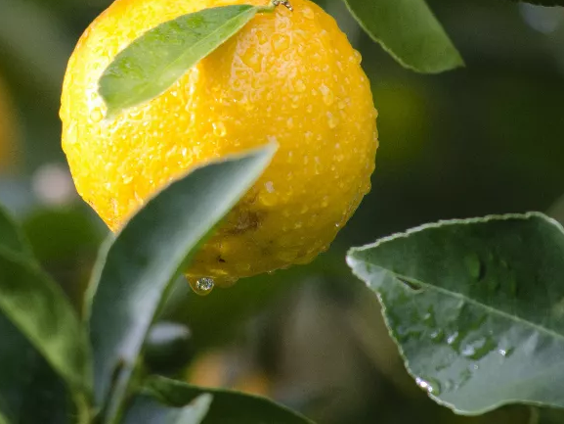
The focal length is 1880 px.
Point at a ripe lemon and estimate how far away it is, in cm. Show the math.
Position in the image: (229, 117)
Opposite edges: (69, 59), (368, 173)
Apparent size = sqrt((368 - 69)**2 + (173 - 59)**2) = 320 px
Physical size ~ 6.6 cm
Distance from the camera = focal length * physical size / apparent size = 1880 * 6.6 / 320 = 38.8 cm
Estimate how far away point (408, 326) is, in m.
0.40
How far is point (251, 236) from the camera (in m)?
0.39
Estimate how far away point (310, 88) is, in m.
0.39
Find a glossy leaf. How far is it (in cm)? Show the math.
Position in the image: (158, 259)
Opposite edges: (93, 387), (274, 144)
Apparent size = sqrt((274 - 93)**2 + (387 - 144)**2) = 303 px
Physical size ~ 5.9 cm
Distance from the camera = focal length * physical size / apparent size = 1880 * 5.9 / 303 = 36.6 cm
